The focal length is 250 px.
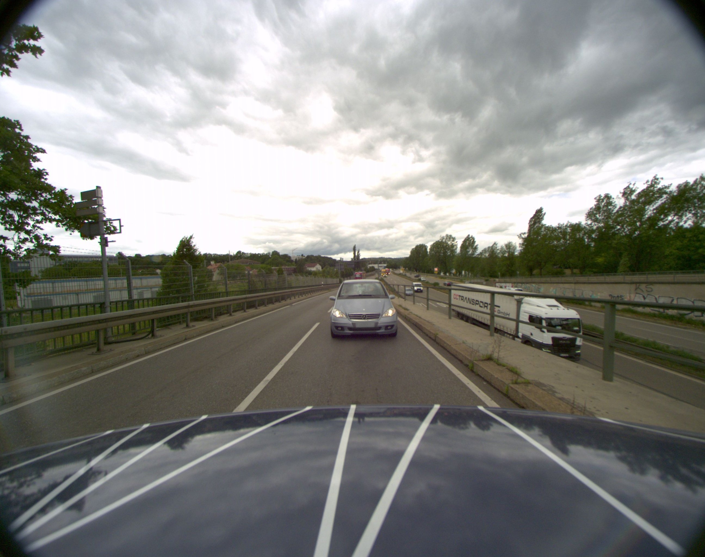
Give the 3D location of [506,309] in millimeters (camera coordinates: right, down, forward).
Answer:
(12366, 2307, 20068)

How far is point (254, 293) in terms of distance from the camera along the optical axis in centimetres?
1440

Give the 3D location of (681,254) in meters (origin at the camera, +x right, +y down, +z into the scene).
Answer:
(42.44, -3.40, 32.07)

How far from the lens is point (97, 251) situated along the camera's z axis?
18.4 feet

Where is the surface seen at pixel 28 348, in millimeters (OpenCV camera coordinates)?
(-5154, 1067, 3925)

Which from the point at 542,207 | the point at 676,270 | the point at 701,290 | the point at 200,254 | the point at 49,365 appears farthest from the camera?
the point at 542,207

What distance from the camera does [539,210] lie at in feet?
224

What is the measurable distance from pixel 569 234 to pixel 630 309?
21830 mm

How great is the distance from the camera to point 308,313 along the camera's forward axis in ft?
42.1

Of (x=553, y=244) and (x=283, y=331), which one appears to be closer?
(x=283, y=331)

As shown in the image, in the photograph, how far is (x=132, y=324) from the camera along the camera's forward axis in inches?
227

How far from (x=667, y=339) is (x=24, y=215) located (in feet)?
128

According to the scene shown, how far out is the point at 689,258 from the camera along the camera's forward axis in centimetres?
3203

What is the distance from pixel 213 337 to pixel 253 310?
6092mm

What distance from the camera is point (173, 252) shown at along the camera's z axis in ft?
40.0

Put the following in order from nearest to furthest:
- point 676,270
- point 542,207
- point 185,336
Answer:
point 185,336
point 676,270
point 542,207

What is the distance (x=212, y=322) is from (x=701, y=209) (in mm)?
71517

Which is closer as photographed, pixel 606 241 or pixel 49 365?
pixel 49 365

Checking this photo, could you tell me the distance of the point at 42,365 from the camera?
4.66 meters

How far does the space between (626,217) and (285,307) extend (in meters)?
61.2

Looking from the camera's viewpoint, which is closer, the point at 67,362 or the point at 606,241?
the point at 67,362

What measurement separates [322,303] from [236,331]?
33.1 feet

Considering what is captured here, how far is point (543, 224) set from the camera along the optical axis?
59.2 m
